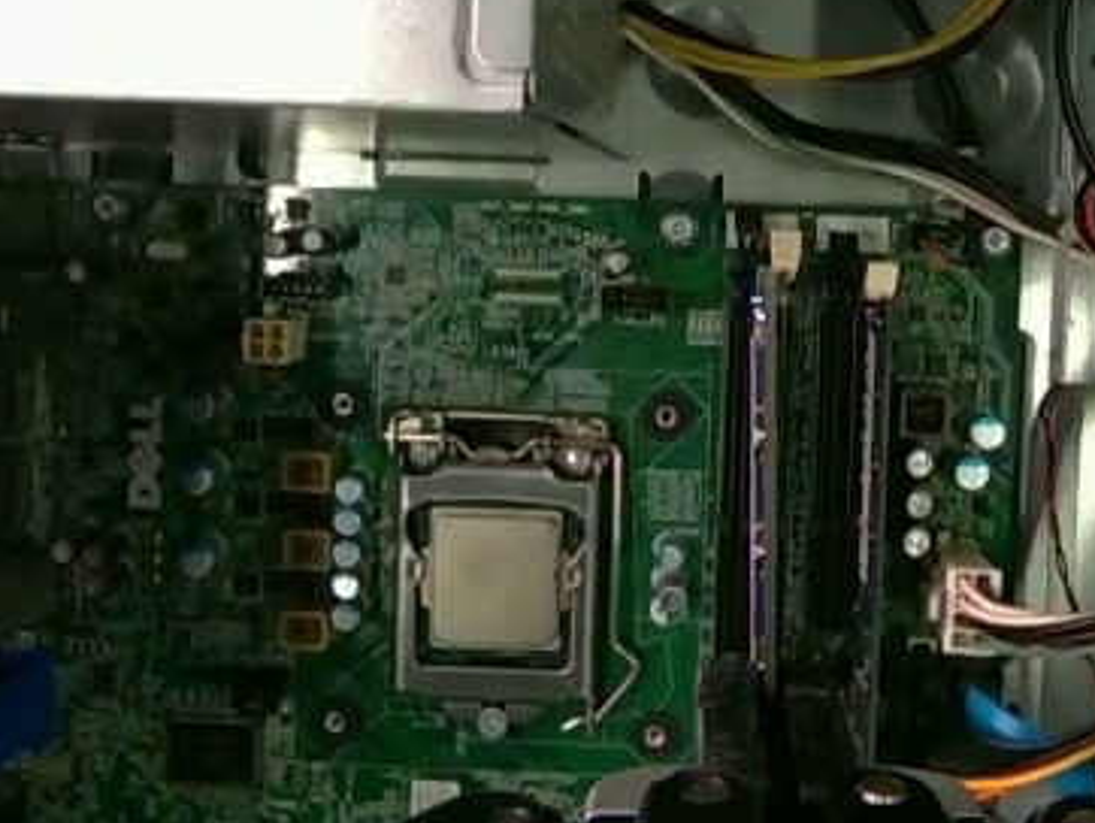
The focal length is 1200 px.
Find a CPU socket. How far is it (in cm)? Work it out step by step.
Pixel: (500, 497)
Edge pixels: (503, 416), (503, 703)
Apparent size = 703 − 416 = 287 px
True size ≈ 6.6 cm
Depth = focal length × true size ÷ apparent size = 1200 × 6.6 ÷ 287 = 27.6 cm
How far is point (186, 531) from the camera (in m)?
0.28
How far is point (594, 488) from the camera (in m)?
0.27
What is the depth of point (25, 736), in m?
0.27
